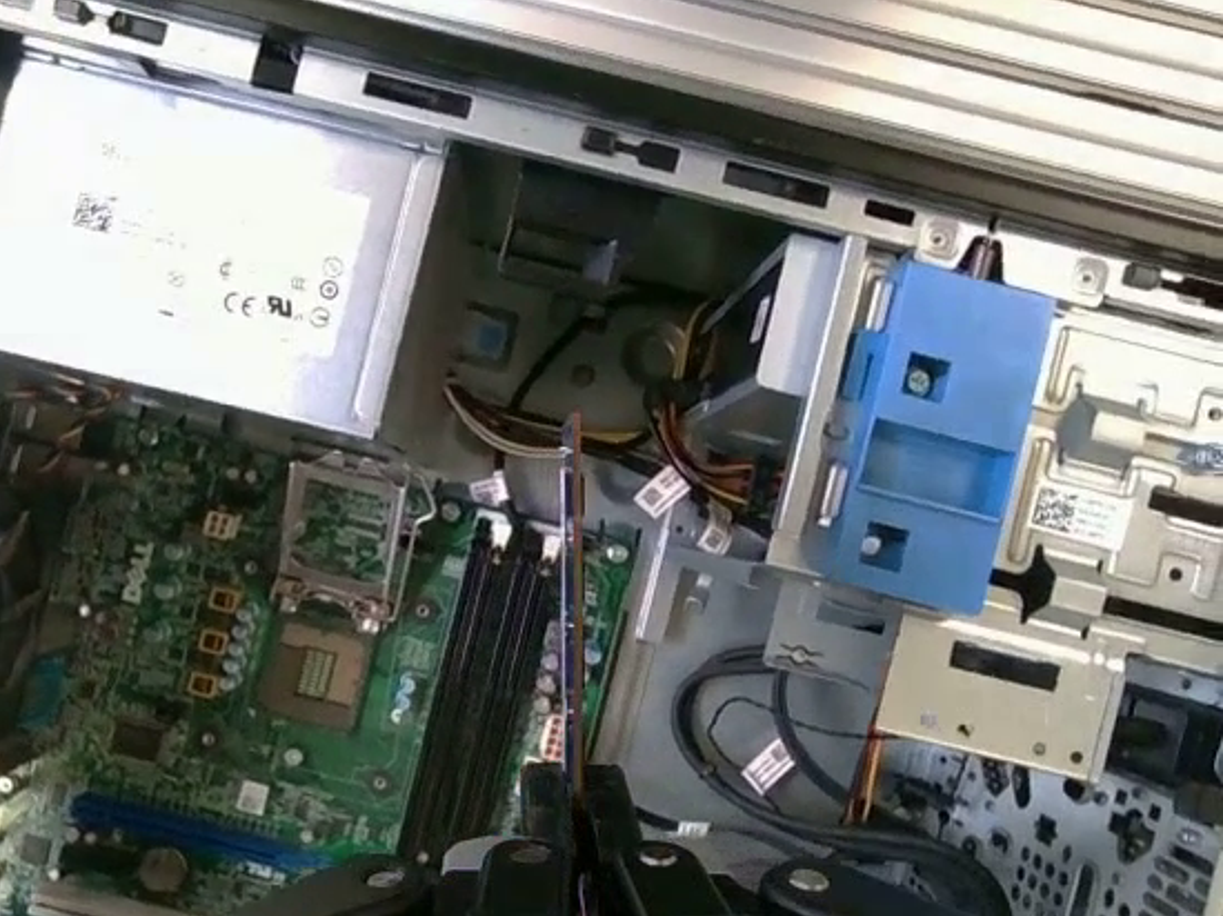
Query: In a vertically flipped version of this photo, is the green motherboard at (223,717) on the left or right?
Result: Left.
Query: Is a small rightward camera yaw a good way to centre the blue drive bracket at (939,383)?
Result: Yes.
